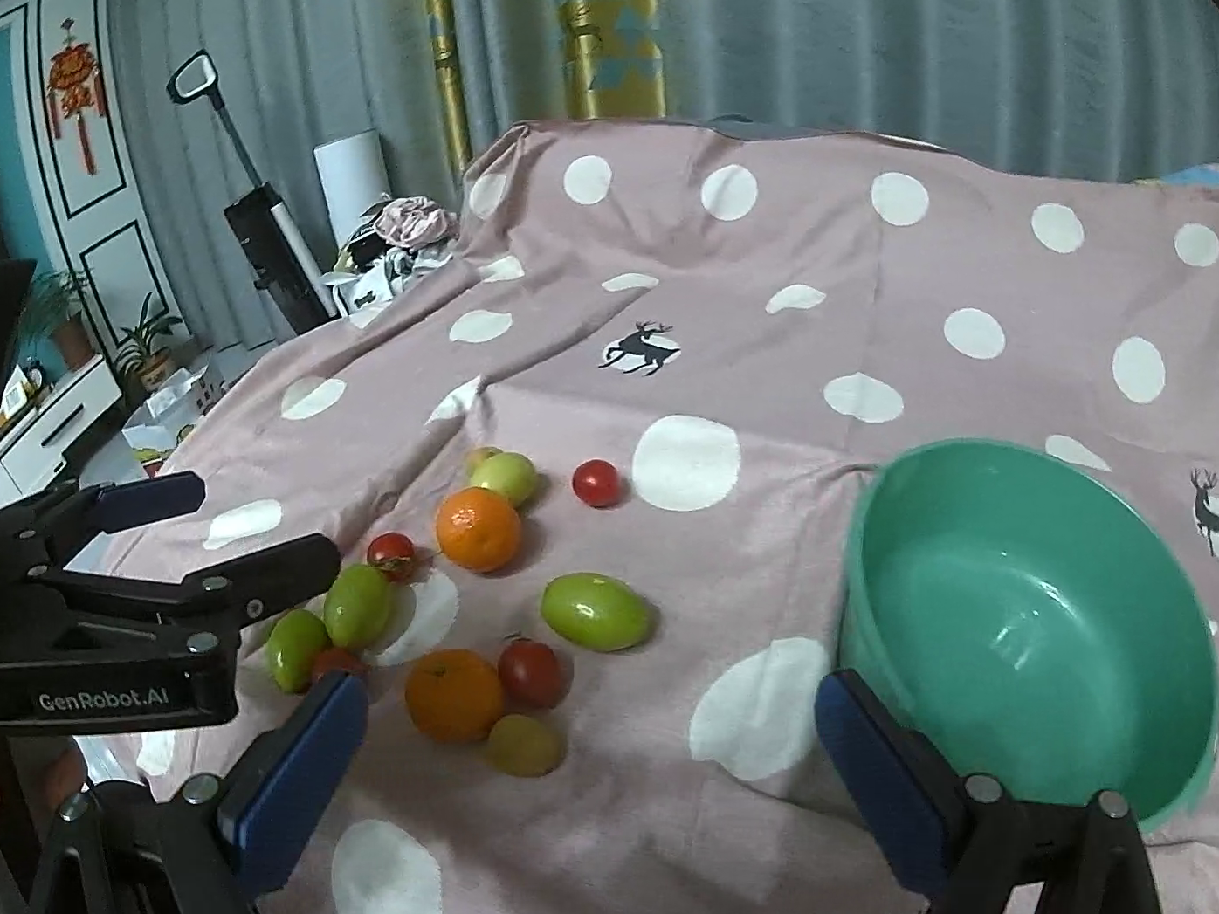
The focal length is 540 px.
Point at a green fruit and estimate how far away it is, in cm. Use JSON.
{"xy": [592, 611], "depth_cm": 23.9}
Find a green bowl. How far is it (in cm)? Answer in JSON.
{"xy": [1019, 619], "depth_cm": 22.4}
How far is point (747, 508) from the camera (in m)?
0.310
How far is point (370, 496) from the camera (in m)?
0.318
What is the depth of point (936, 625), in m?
0.232
